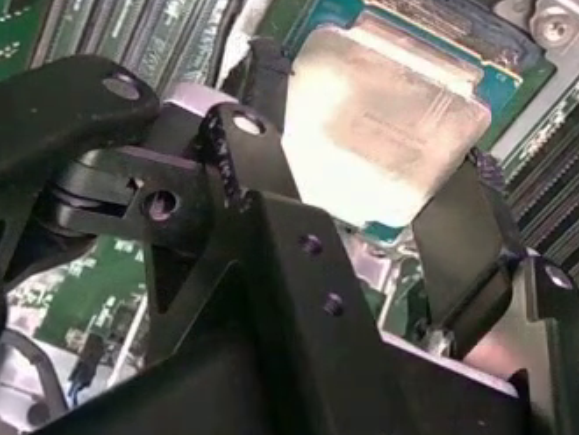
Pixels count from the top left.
closer one? the cpu at (393, 116) / point (250, 397) Point (250, 397)
How far apart, point to point, are point (327, 72) and the cpu at (393, 116) (inches)? 0.7 inches
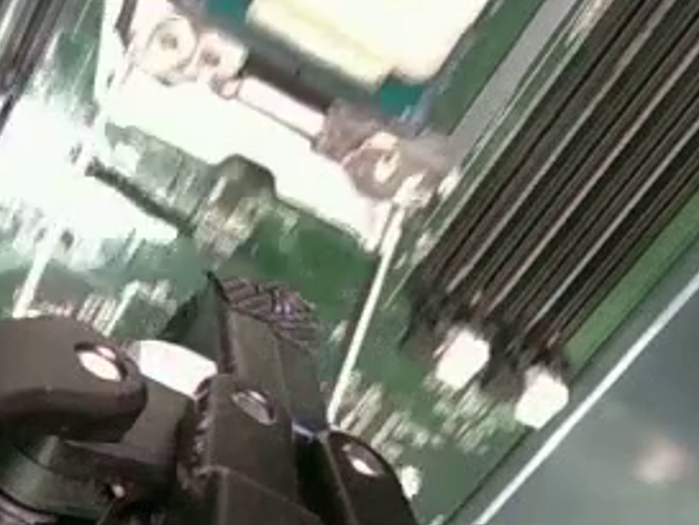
closer one? point (454, 162) / point (423, 452) Point (454, 162)
How far apart, point to point, are point (221, 300) and point (669, 347) (inches)? 4.2 inches
